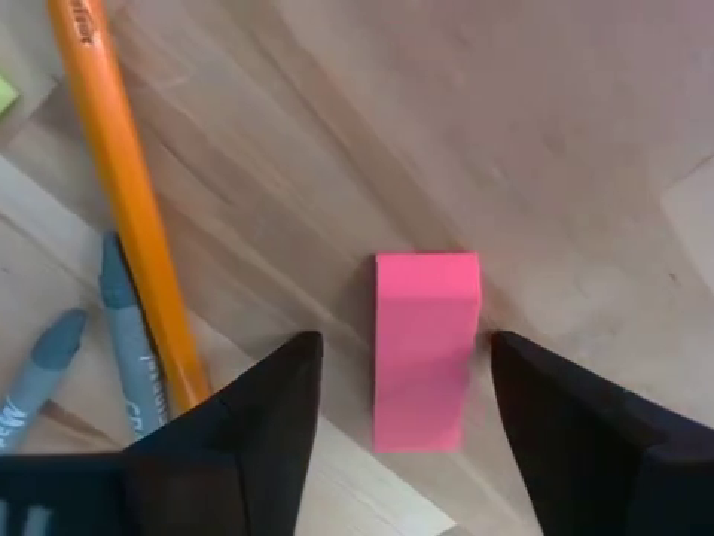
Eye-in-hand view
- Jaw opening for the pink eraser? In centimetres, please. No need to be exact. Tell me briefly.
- Maybe 2 cm.
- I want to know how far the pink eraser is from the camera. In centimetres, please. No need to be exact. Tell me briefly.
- The depth is 11 cm.
